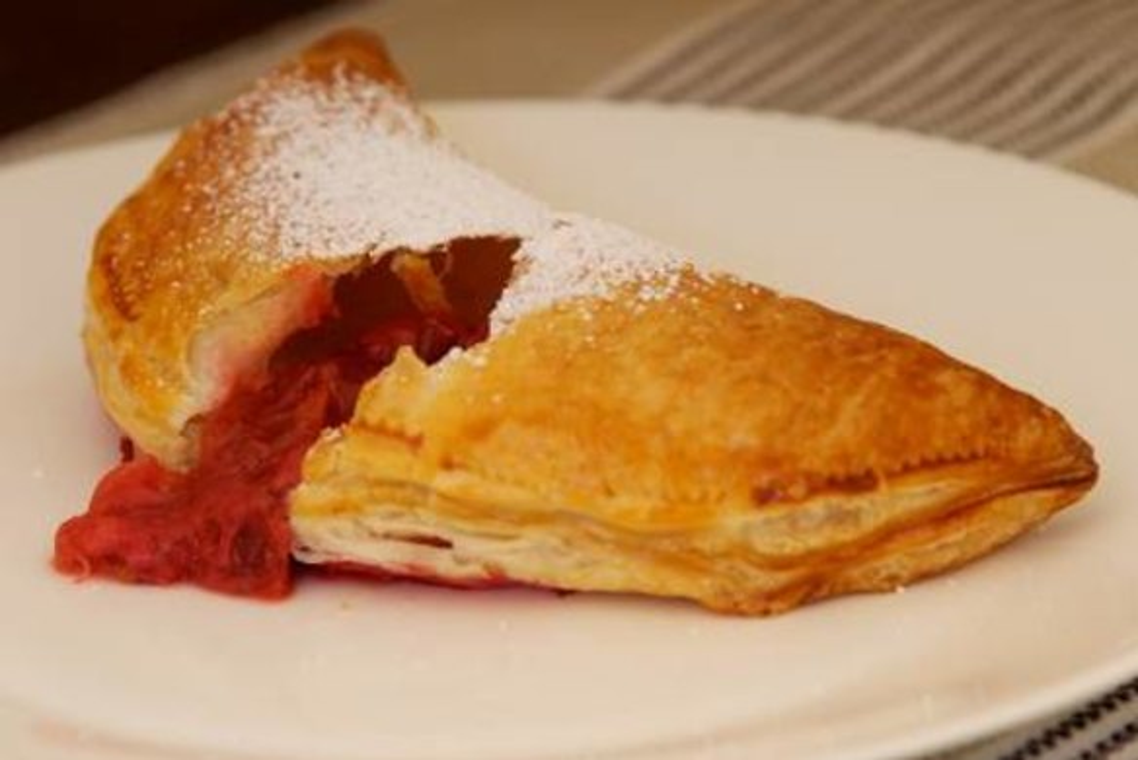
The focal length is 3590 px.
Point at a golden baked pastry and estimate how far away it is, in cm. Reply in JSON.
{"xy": [501, 384], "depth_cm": 47.1}
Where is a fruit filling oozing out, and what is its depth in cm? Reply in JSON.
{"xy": [277, 429], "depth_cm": 49.9}
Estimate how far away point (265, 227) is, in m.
0.517
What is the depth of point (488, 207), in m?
0.522
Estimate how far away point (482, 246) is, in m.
0.516
